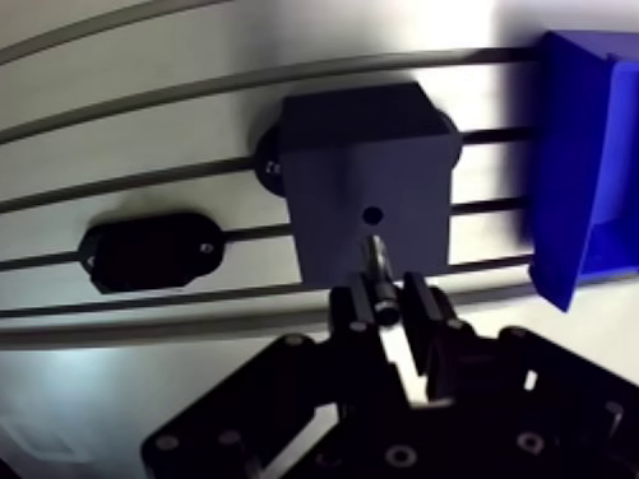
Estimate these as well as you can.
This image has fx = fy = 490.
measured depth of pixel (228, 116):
26 centimeters.
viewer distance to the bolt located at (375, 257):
19 centimeters.
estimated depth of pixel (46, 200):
29 centimeters.
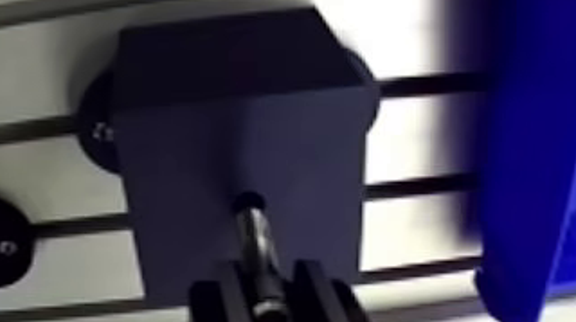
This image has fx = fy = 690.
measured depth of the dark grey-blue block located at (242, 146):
20 centimeters.
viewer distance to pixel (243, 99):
19 centimeters.
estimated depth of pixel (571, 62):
22 centimeters.
